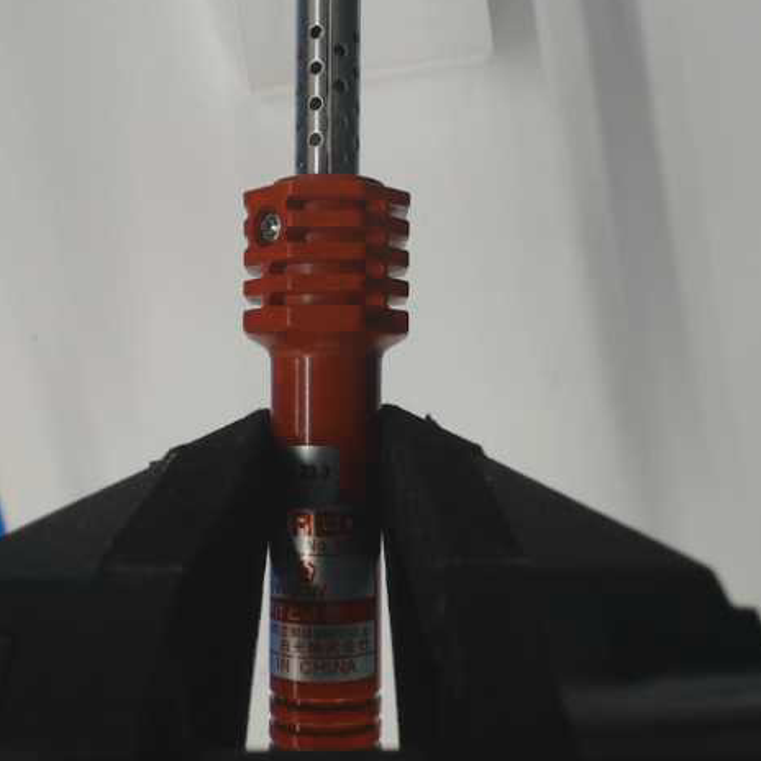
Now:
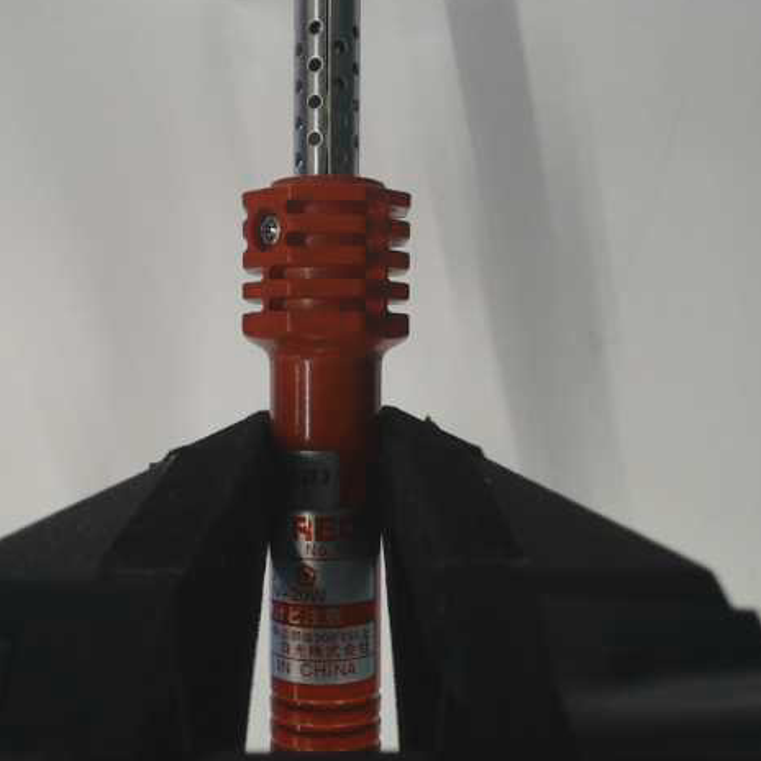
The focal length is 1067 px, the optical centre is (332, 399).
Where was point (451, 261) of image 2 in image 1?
[436, 310]
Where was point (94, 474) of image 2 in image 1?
hidden
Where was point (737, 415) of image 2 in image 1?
[678, 446]
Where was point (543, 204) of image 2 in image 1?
[510, 264]
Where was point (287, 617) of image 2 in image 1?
moved
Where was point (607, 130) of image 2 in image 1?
[561, 206]
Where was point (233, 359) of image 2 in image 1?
[255, 389]
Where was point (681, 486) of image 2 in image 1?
[633, 507]
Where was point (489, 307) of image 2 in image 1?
[467, 349]
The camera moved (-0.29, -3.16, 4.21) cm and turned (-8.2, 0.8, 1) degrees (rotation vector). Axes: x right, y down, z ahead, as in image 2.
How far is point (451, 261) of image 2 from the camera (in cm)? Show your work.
Same point in image 1: (436, 310)
Lens distortion: small
Corrected for the turn = (436, 310) rotated by (8.2, -0.8, -1) degrees = (420, 152)
Disparity in y = 152 - 261 = -109 px
Pixels from centre = 152 - 399 = -247 px
Depth = (focal length · move down - pixels from centre · move ahead) / disparity = (1067 · (-3.16) - (-247) · 4.21) / (-109) = (-3371.72 - (-1039.87)) / (-109) = -2331.85 / (-109) = 21.4 cm
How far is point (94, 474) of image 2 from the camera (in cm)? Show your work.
Same point in image 1: hidden, so can't triangulate
Depth by eye ≈ 22.8 cm
